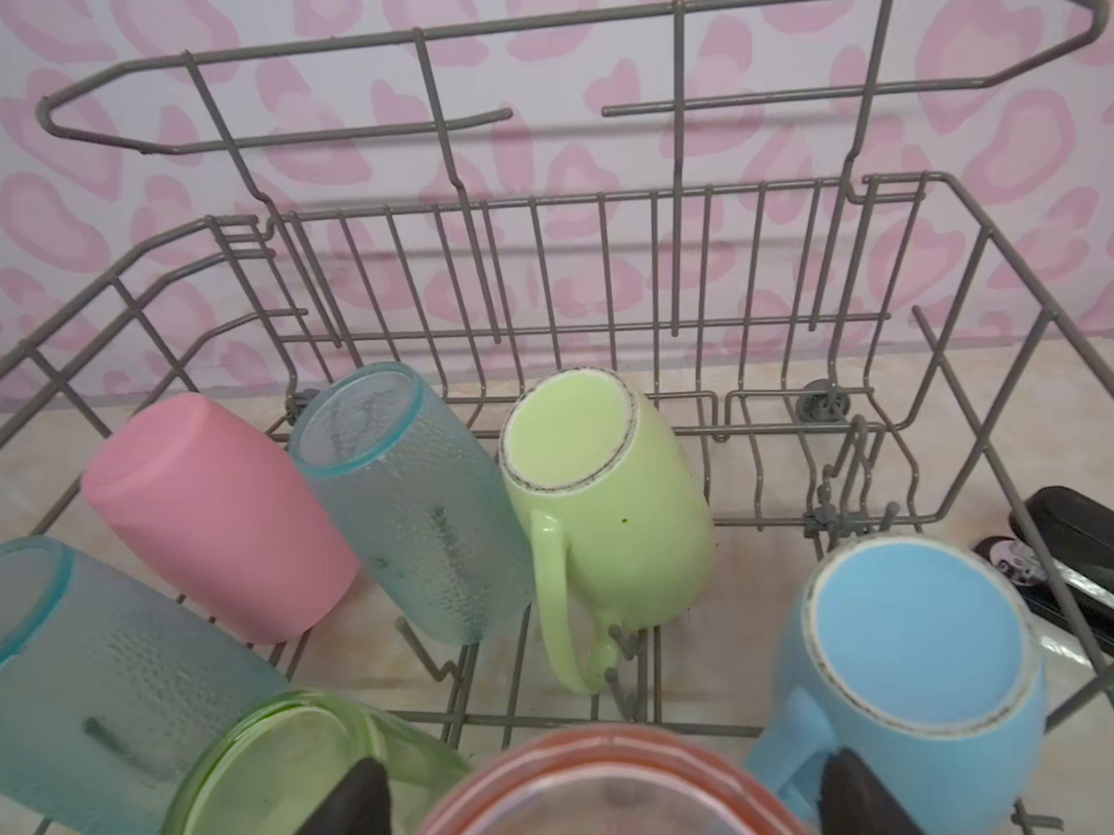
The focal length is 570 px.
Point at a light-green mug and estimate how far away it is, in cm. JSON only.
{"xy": [603, 483], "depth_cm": 20.4}
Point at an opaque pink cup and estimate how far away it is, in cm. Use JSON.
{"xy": [194, 487], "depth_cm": 23.4}
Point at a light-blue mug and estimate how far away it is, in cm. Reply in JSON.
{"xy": [910, 668], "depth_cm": 15.2}
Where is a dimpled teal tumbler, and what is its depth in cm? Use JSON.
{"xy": [58, 679], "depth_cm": 17.8}
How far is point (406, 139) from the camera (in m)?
0.397
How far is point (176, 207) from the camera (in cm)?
42.5
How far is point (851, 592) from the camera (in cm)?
16.8
